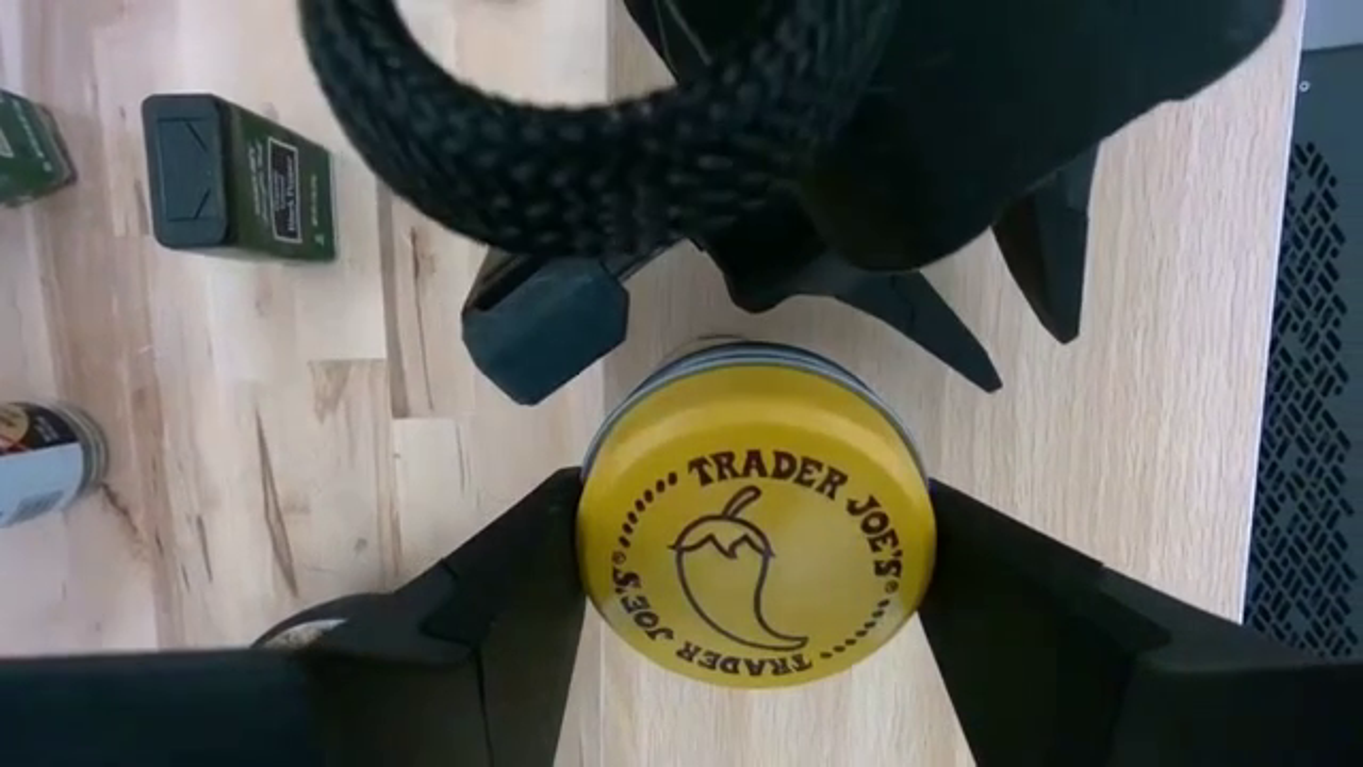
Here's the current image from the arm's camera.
How wide is the yellow-lidded jar, for grasping purposes?
[A] 2.7 inches
[B] 0.8 inches
[C] 1.2 inches
[D] 1.8 inches
D
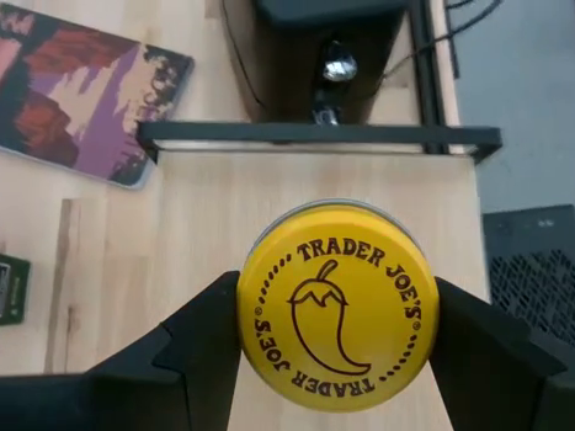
How wide is the yellow lid, for grasping purposes?
[A] 2.5 inches
[B] 1.8 inches
[C] 3.5 inches
B
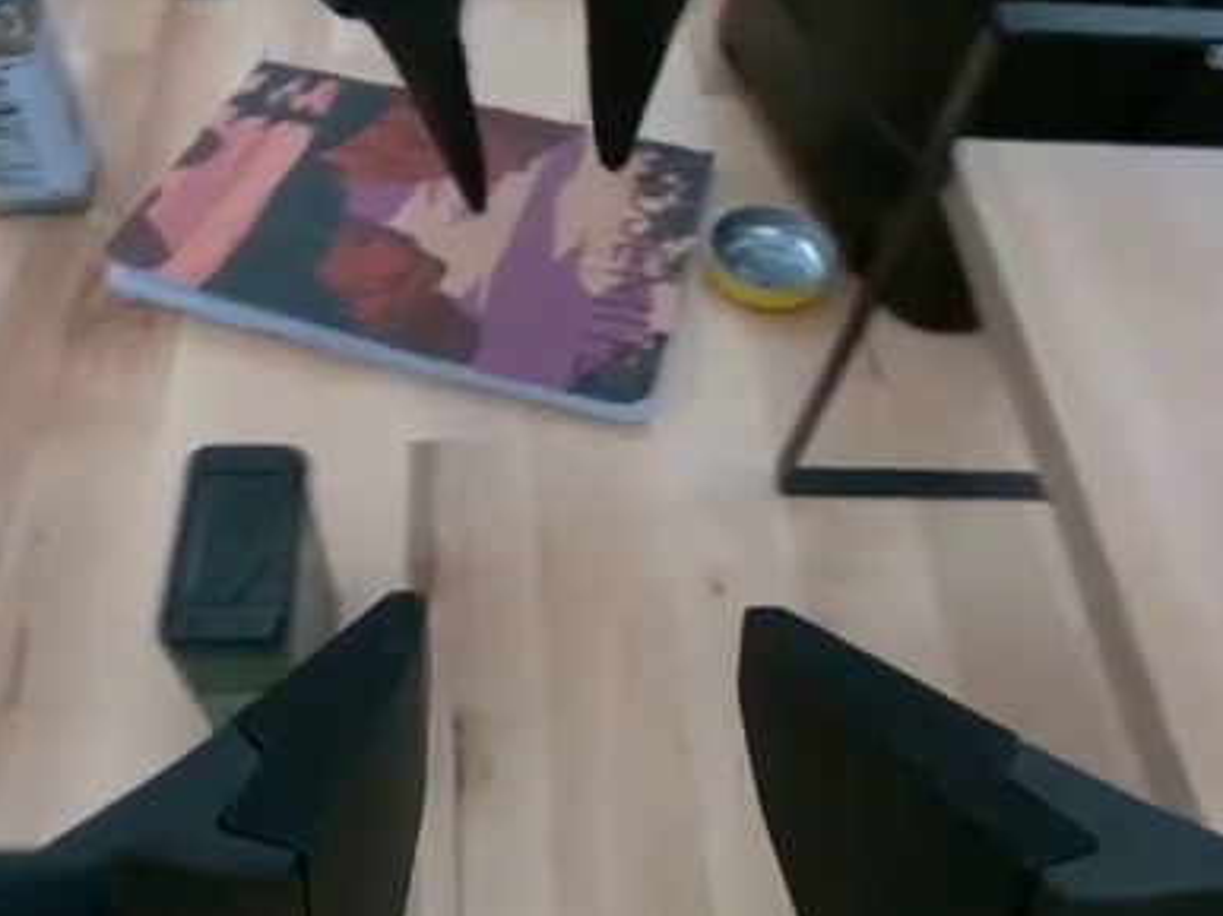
How wide is the small yellow-rimmed tin, for grasping purposes?
[A] 2.1 inches
[B] 3.4 inches
[C] 1.3 inches
A
